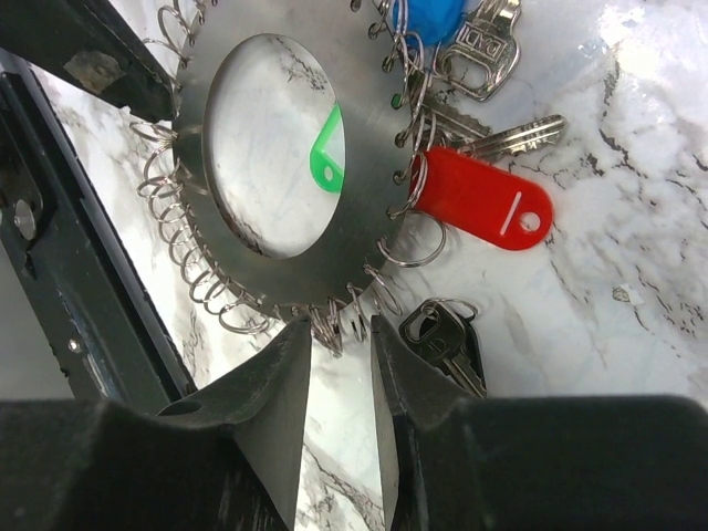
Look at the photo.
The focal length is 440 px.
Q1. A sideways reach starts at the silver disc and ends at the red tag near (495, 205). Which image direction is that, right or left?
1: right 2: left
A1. 1

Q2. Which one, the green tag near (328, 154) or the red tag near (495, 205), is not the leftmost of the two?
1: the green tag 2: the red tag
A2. 2

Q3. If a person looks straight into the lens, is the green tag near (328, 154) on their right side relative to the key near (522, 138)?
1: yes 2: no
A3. 1

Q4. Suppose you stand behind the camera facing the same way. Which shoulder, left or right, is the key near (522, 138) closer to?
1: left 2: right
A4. 2

